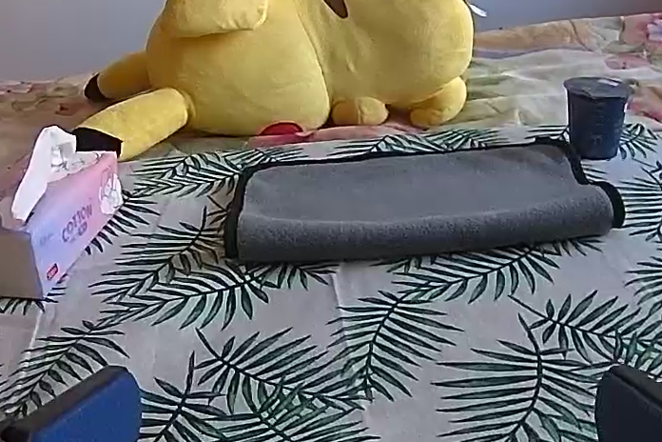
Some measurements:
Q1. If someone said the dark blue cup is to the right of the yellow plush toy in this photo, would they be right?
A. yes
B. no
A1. A

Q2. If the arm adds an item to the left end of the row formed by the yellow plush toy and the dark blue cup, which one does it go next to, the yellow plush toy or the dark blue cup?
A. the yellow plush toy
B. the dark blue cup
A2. A

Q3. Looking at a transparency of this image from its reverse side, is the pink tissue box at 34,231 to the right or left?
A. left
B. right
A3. B

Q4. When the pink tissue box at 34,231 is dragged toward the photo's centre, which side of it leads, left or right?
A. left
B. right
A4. B

